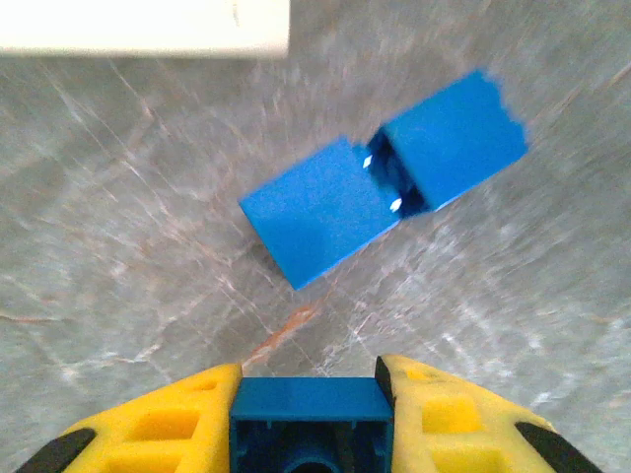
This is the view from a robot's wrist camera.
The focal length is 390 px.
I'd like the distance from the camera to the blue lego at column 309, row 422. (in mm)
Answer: Maybe 80 millimetres.
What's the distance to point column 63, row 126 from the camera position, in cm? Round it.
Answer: 14 centimetres or so.
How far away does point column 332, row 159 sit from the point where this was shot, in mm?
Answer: Around 117 millimetres.
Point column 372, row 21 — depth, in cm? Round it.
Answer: The depth is 15 centimetres.
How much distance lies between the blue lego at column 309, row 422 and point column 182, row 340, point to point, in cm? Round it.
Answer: I get 8 centimetres.
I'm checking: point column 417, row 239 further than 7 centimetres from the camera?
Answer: yep
